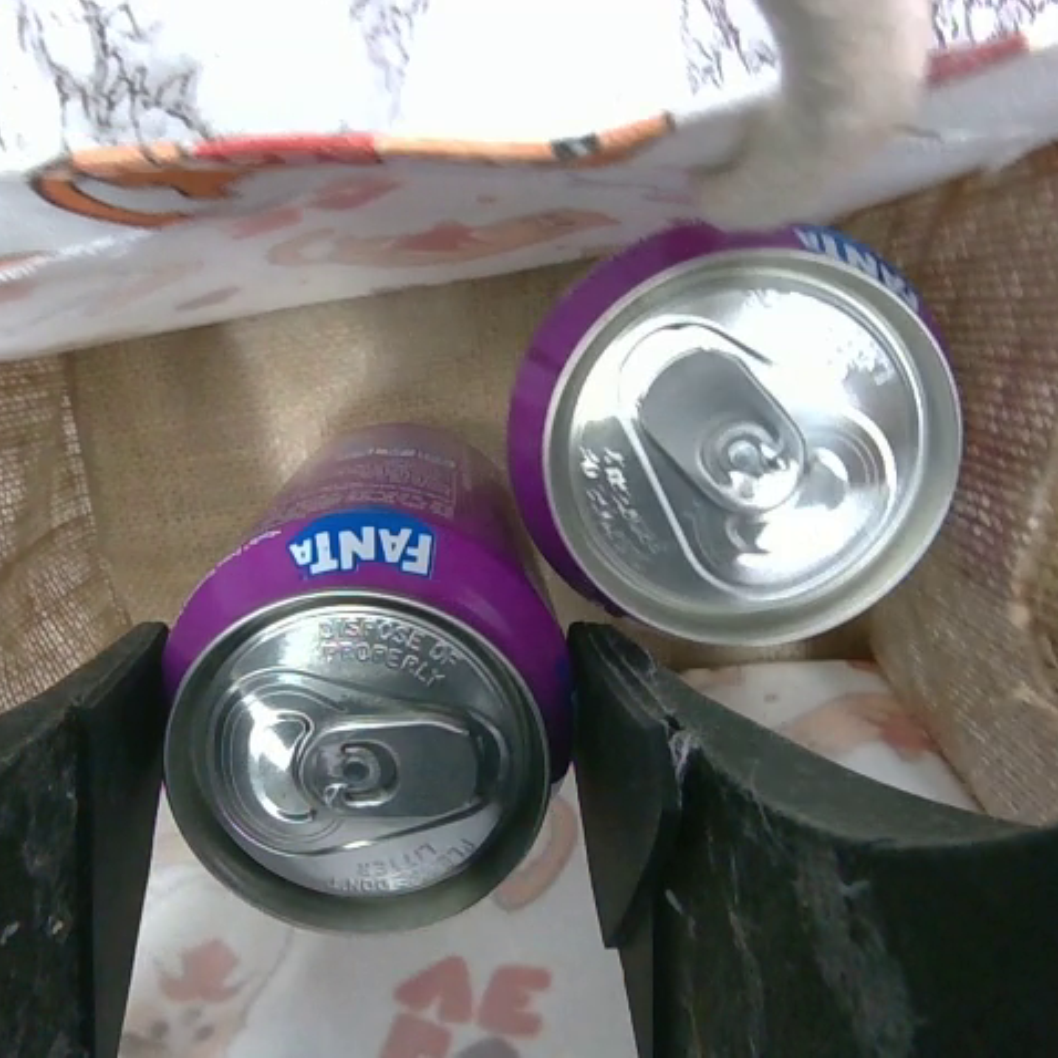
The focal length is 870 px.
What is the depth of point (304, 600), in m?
0.114
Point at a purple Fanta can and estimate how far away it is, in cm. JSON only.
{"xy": [735, 415], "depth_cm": 11.2}
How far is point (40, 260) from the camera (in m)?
0.116
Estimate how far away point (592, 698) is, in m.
0.126
